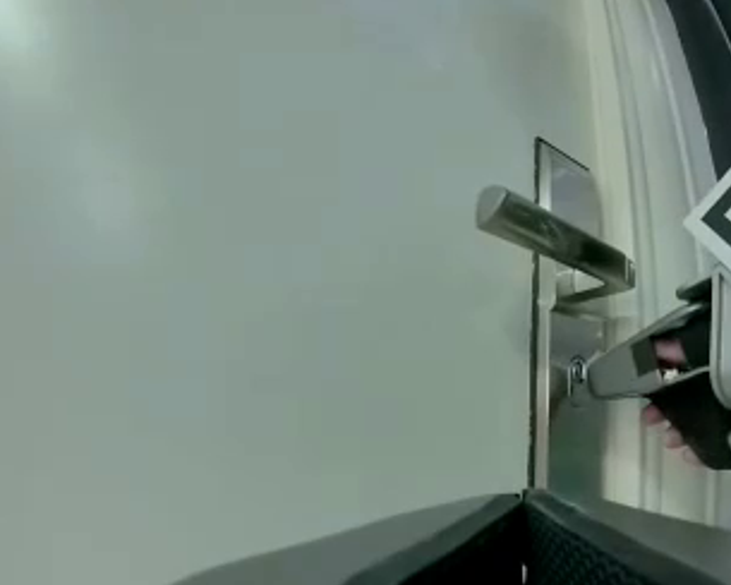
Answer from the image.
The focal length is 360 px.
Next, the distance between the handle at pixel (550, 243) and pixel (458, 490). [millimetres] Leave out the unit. 150
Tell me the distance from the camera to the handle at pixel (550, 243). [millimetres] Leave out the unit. 166
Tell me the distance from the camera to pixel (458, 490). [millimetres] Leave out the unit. 188
